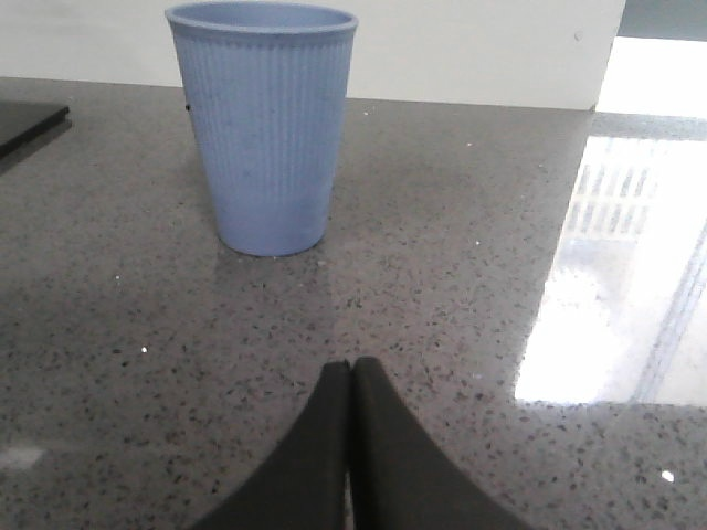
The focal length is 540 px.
i need the depth for the point at column 43, row 489
[m] Number only. -> 0.158
At what distance from the camera does the point at column 155, row 228 appear? [m] Number only. -> 0.292
how far away is the point at column 63, row 125 from the camera in this shot
[m] Number only. -> 0.427
With the point at column 366, row 432 as zero, what's the depth of the point at column 54, row 33? [m] Number only. -> 0.431
The point at column 251, row 375 — depth? [m] Number only. -> 0.201
If you measured straight from the point at column 54, row 33 to the point at column 251, row 375 with a ruler, what would you get? [m] Number only. -> 0.470
